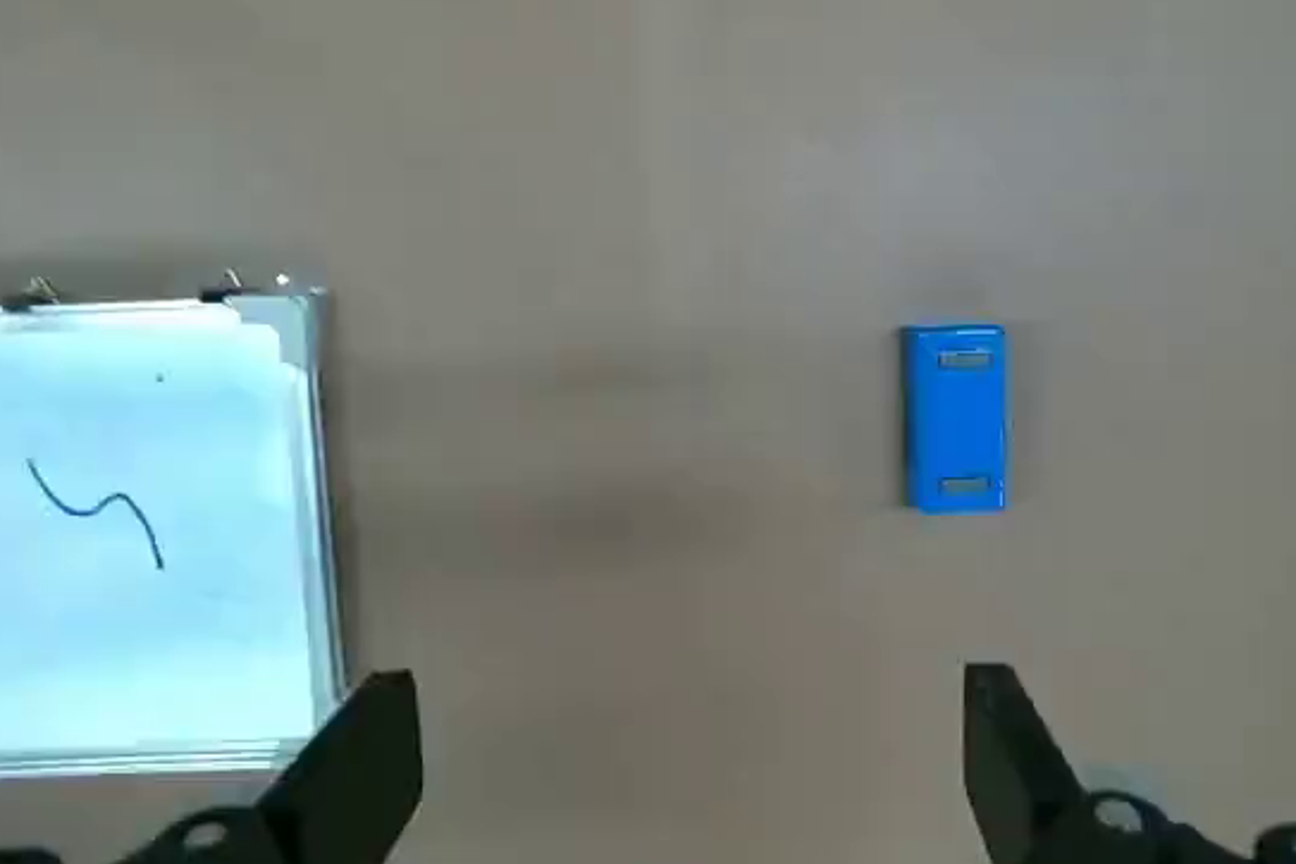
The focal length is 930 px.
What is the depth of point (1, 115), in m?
0.544
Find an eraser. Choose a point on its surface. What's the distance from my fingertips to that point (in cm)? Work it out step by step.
Where the fingertips would meet: pixel (699, 671), depth ~ 15.6 cm
Eraser: pixel (953, 418), depth ~ 52.7 cm
Forward = object depth - fingertip depth = 52.7 - 15.6 = 37.1 cm
Right of the fingertips ~ 12.4 cm
Down from the fingertips ~ -1.4 cm
Straight-line distance = sqrt(forward**2 + right**2 + down**2) = sqrt(37.1**2 + 12.4**2 + (-1.4)**2) = 39.1 cm
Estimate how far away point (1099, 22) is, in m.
0.530
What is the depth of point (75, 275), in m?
0.553
